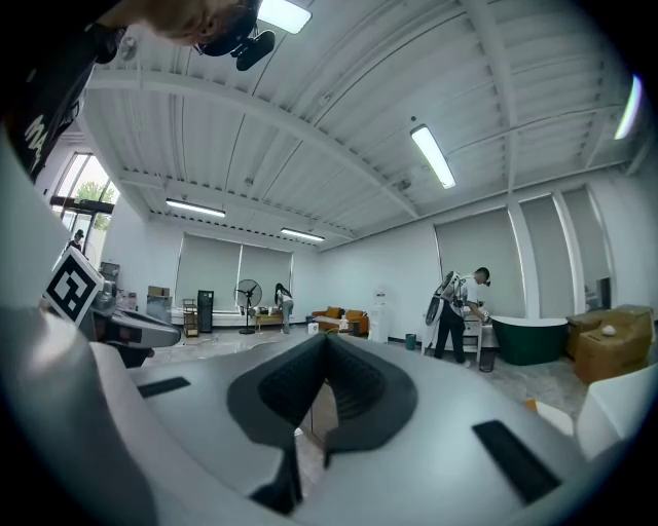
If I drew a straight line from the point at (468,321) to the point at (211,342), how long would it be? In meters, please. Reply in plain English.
Roughly 4.57 m in a straight line.
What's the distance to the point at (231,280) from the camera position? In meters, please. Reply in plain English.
It's roughly 4.01 m from the lens.
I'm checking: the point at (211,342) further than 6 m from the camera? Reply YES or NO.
NO
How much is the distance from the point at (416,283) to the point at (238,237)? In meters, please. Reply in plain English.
Approximately 4.95 m.
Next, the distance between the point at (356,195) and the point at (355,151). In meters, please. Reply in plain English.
Estimated: 1.02 m.
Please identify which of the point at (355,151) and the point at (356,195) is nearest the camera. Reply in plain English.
The point at (355,151) is closer.
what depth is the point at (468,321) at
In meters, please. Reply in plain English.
I'd estimate 1.80 m.
